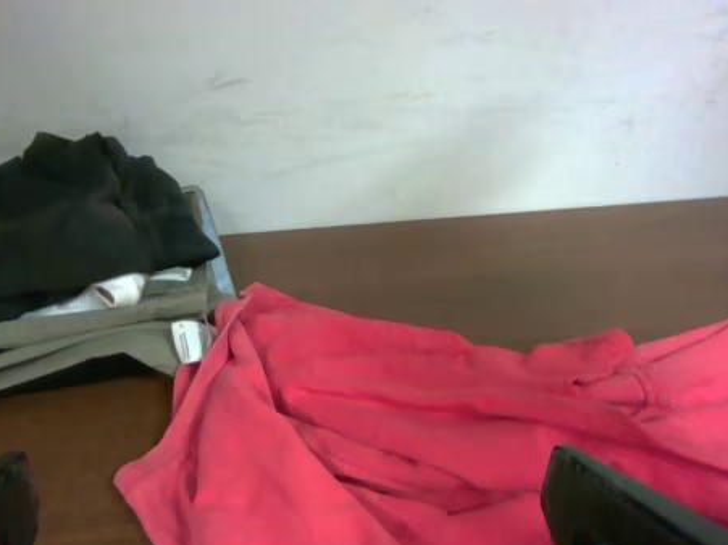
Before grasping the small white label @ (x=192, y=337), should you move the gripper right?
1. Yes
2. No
2.
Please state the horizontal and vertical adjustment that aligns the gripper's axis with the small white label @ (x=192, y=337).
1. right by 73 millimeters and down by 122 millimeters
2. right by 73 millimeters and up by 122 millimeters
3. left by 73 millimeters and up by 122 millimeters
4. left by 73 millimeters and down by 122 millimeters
4.
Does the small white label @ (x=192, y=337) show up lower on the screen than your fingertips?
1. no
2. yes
1.
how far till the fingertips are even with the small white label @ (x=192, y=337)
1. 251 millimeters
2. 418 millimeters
1.
